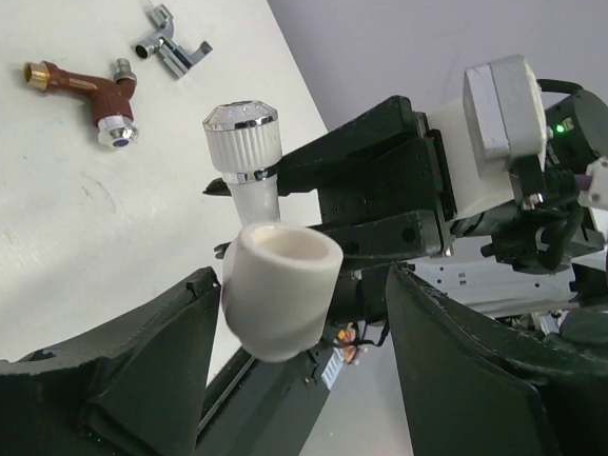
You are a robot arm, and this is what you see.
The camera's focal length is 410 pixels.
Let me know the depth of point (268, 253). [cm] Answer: 12.4 cm or so.
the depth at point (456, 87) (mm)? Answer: Estimated at 716 mm.
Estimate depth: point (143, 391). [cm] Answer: Around 8.0 cm.
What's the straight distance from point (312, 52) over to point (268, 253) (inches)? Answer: 29.7 in or so.
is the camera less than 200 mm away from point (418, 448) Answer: yes
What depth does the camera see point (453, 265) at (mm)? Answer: I'd say 540 mm.
